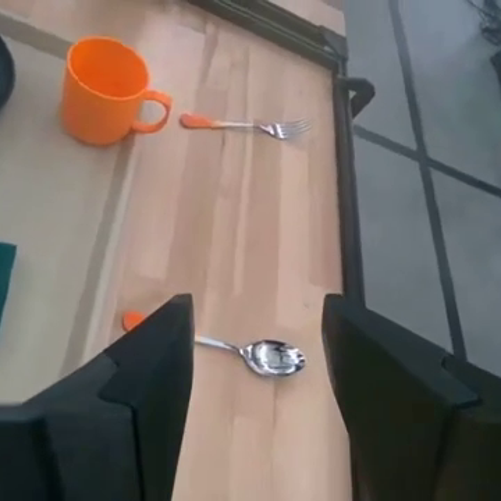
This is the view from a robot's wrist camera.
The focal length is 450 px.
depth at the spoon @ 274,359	0.502 metres
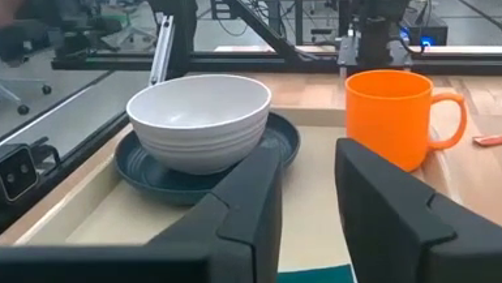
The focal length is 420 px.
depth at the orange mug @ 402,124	0.404 metres
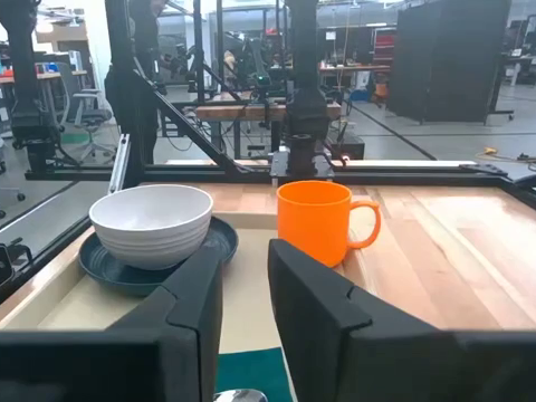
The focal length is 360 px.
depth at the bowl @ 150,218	0.504 metres
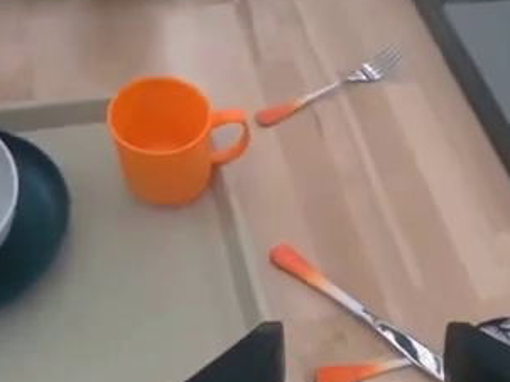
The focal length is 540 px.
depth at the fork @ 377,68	0.661 metres
